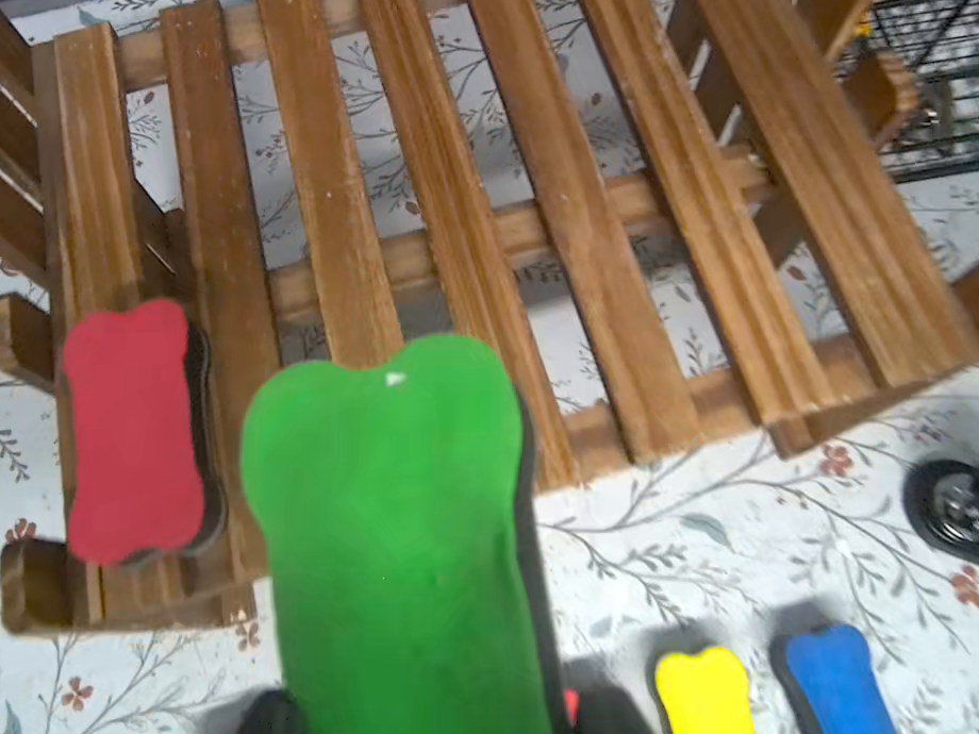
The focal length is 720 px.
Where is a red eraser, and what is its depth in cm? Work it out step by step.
Position in the image: (147, 499)
Opposite edges: (122, 312), (147, 554)
Apparent span = sqrt((147 - 122)^2 + (554 - 312)^2) = 243 px
Actual span: about 6.7 cm
Distance from the camera = focal length * actual span / apparent span = 720 * 6.7 / 243 = 19.9 cm
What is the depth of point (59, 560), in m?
0.211
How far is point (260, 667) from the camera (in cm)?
33.8
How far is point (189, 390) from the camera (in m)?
0.211
